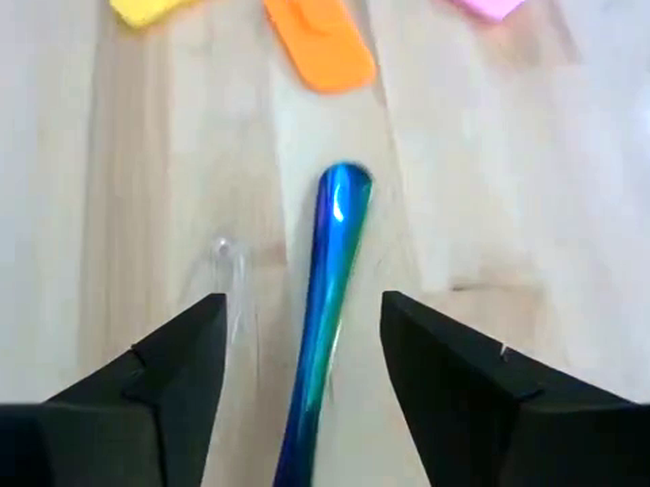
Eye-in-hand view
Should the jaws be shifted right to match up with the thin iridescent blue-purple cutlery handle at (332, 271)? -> yes
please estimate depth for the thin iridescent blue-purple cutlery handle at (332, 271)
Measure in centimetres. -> 15.2
